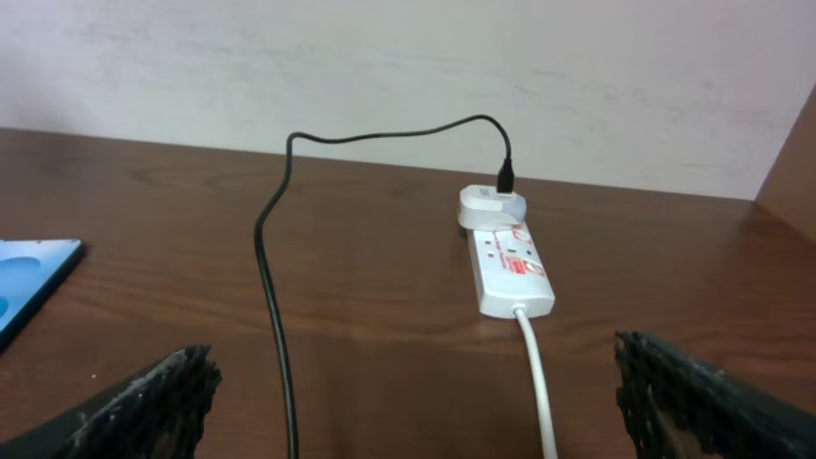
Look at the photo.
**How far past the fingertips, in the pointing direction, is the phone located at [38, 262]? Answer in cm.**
About 22.9 centimeters, forward only.

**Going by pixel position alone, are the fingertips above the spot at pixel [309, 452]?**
Yes.

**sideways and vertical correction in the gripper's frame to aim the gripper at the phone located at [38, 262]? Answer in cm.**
It's 31.0 centimeters to the left and 9.9 centimeters down.

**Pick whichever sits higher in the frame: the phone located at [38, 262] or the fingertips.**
In the frame, the phone located at [38, 262] appears higher than the fingertips.

